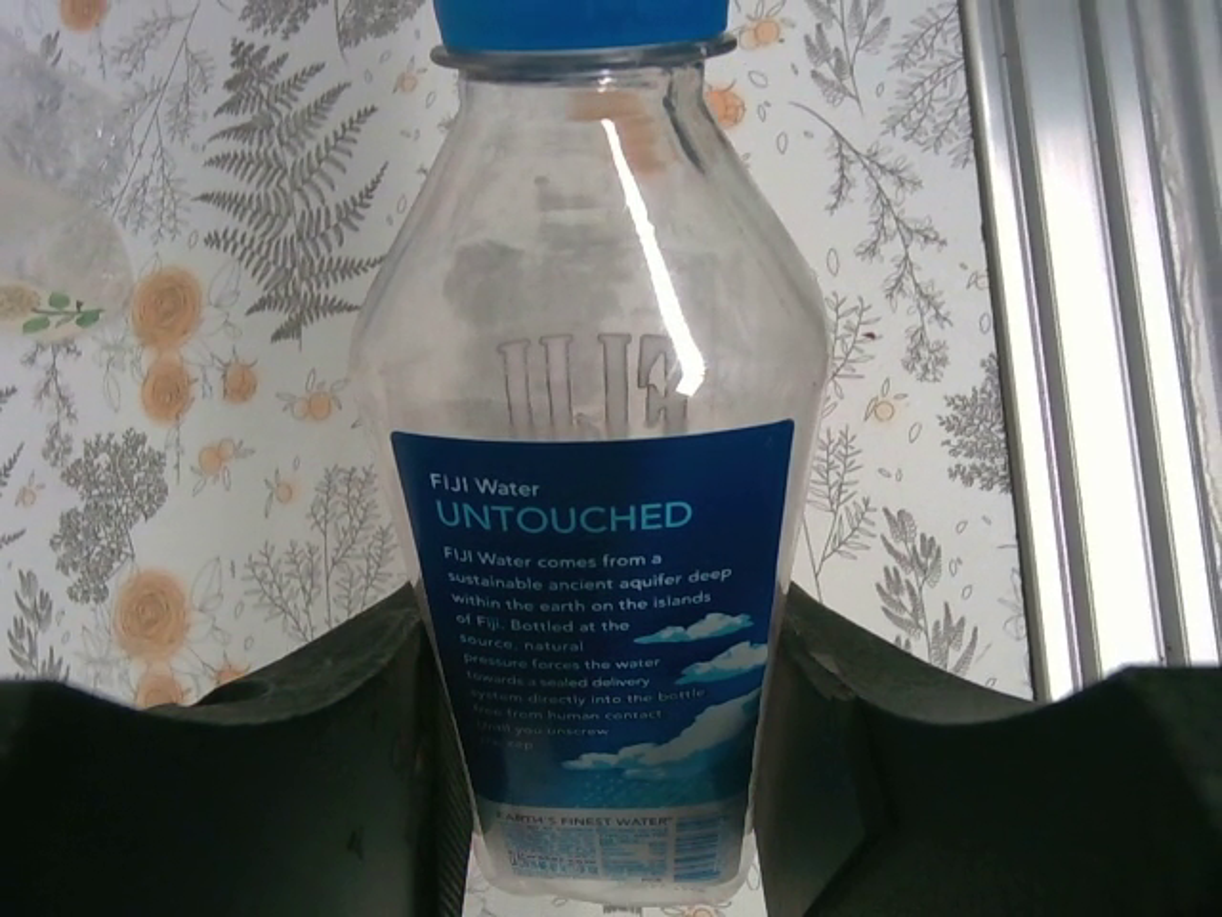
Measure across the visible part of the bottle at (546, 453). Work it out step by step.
True size ≈ 4.7 cm
Edges: (379, 453), (810, 453)
Size in pixels = 810 − 379 = 431 px
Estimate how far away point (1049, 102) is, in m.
0.296
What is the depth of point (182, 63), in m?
0.372
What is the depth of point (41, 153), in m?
0.383
